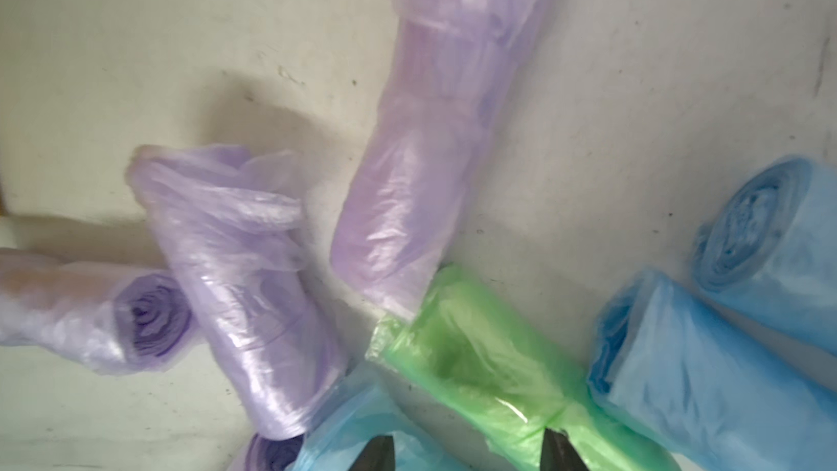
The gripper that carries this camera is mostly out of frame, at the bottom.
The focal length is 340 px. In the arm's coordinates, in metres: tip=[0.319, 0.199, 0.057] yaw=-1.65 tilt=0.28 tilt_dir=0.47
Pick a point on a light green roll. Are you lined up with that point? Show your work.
Light green roll: pixel (470, 351)
Going straight down, the gripper lands at: (478, 409)
Error right in the image ≈ -0.003 m
Error up in the image ≈ 0.018 m
Image right, in the arm's axes = (cos(yaw), sin(yaw)) = (cos(-1.65), sin(-1.65)) = (-0.079, -0.997)
Image up, in the arm's axes = (-sin(yaw), cos(yaw)) = (0.997, -0.079)
Move = error right × image right + error up × image up = -0.003 × (-0.079, -0.997) + 0.018 × (0.997, -0.079) = (0.018, 0.002) m
New position = tip + move = (0.319, 0.199) + (0.018, 0.002) = (0.337, 0.201) m
Length of the move = √(0.018² + 0.002²) = 0.018 m
Lined up (within 0.02 m)? 0.018 < 0.02, so yes
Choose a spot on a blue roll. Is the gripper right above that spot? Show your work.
Blue roll: pixel (684, 378)
Going straight down, the gripper lands at: (478, 409)
Error right in the image ≈ 0.058 m
Error up in the image ≈ 0.020 m
Image right, in the arm's axes = (cos(yaw), sin(yaw)) = (cos(-1.65), sin(-1.65)) = (-0.079, -0.997)
Image up, in the arm's axes = (-sin(yaw), cos(yaw)) = (0.997, -0.079)
Move = error right × image right + error up × image up = 0.058 × (-0.079, -0.997) + 0.020 × (0.997, -0.079) = (0.015, -0.059) m
New position = tip + move = (0.319, 0.199) + (0.015, -0.059) = (0.334, 0.140) m
Length of the move = √(0.015² + (-0.059)²) = 0.061 m
Lined up (within 0.02 m)? 0.061 ≥ 0.02, so no
